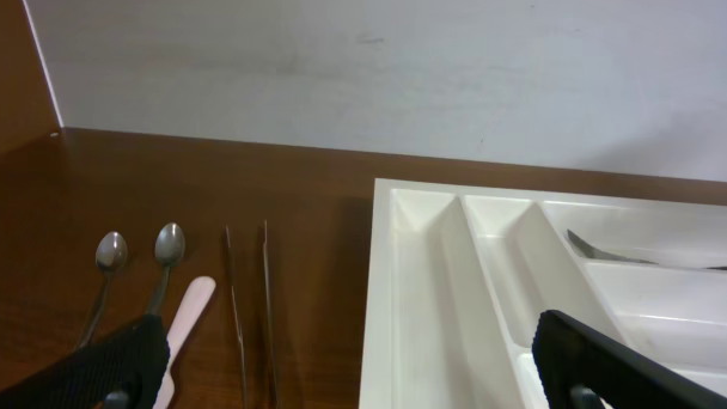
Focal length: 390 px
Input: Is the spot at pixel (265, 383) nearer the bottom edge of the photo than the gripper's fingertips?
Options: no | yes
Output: yes
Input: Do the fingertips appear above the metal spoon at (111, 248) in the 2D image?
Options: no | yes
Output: no
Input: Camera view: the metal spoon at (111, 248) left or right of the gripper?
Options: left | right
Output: left
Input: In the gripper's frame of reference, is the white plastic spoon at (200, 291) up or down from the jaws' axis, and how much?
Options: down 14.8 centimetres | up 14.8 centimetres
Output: down 14.8 centimetres
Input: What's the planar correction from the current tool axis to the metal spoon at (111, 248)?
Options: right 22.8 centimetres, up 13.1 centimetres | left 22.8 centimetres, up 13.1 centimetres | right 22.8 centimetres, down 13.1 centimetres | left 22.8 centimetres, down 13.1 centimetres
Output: left 22.8 centimetres, down 13.1 centimetres
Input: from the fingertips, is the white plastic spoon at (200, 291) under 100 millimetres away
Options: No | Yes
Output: No
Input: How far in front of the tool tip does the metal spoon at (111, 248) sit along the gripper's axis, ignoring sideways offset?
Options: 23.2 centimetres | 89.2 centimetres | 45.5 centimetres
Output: 23.2 centimetres
